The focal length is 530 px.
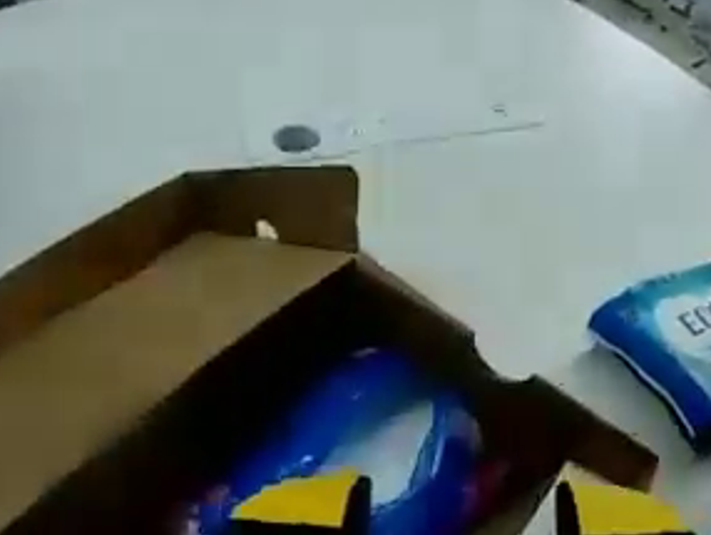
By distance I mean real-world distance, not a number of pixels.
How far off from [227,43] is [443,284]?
0.423 m

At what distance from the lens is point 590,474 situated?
0.618 ft

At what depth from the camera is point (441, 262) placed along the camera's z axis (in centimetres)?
35.8

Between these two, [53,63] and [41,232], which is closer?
[41,232]

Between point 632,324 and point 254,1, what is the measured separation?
2.182 feet

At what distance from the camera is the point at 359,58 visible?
0.573 metres

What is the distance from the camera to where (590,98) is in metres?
0.570

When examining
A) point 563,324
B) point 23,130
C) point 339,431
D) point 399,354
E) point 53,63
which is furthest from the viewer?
point 53,63

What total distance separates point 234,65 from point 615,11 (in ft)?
12.738

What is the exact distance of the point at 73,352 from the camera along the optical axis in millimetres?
230

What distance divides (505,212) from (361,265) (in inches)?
8.45

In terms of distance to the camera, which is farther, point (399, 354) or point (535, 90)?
point (535, 90)

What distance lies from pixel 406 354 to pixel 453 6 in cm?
70.1

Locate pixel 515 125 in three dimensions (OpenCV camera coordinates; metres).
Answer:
(0.160, -0.144, 0.499)

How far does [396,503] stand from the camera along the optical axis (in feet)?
0.601

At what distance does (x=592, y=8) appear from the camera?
10.612 ft

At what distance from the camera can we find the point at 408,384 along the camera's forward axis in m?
0.222

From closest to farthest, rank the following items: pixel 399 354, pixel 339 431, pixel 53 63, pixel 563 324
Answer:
pixel 339 431 → pixel 399 354 → pixel 563 324 → pixel 53 63

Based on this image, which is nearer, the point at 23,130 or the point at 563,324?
the point at 563,324

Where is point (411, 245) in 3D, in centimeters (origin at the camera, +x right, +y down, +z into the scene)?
(3.9, -1.6, 36.6)

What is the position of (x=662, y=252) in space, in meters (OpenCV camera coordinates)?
(0.254, -0.010, 0.383)

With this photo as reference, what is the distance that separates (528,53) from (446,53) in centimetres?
12.9

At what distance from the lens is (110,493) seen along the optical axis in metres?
0.171
